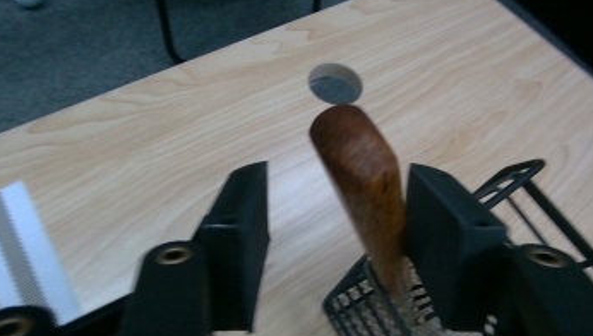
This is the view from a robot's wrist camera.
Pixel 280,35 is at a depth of 36 centimeters.
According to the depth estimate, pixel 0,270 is 23 centimeters from the camera.
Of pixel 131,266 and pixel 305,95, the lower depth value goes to pixel 131,266.
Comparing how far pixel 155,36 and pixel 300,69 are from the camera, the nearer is pixel 300,69.
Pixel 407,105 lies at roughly 33 centimeters from the camera.
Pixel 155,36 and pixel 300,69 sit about 97 centimeters from each other.
